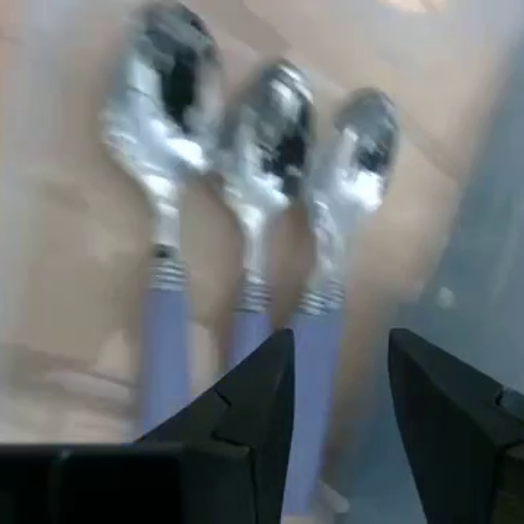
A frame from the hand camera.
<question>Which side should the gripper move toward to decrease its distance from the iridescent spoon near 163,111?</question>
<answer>left</answer>
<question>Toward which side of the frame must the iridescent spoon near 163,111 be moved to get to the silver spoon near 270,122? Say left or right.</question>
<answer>right</answer>
